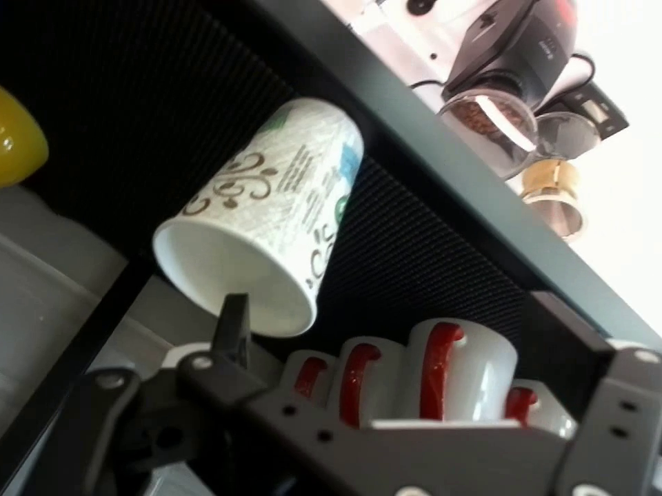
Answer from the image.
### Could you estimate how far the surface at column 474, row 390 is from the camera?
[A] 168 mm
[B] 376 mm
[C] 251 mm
[B]

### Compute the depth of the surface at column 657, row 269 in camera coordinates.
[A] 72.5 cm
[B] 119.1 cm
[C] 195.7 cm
[B]

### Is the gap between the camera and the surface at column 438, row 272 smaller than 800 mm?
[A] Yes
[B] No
[A]

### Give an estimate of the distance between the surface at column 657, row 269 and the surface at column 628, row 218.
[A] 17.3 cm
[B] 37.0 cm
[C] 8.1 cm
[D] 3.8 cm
[A]

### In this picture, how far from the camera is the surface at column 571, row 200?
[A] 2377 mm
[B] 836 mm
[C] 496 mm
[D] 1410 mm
[B]

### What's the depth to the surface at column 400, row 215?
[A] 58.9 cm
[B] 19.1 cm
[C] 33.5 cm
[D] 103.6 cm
[C]

